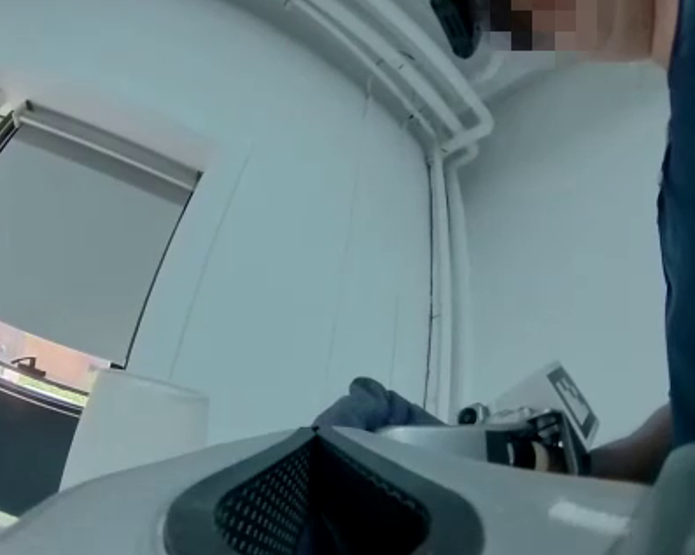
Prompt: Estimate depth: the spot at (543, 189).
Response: Its depth is about 1247 mm.

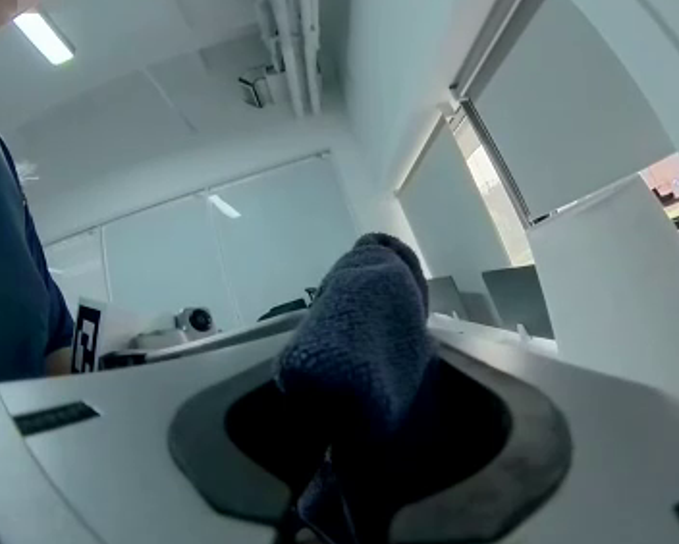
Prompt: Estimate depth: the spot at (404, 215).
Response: Its depth is about 2669 mm.

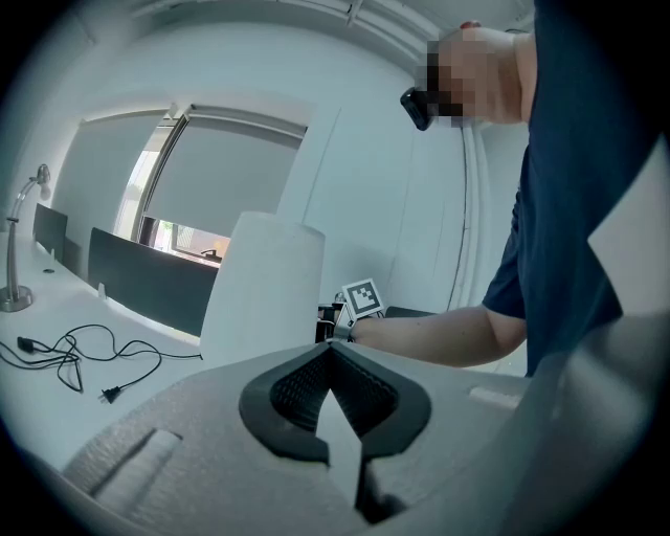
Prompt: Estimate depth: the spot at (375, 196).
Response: Its depth is about 645 mm.

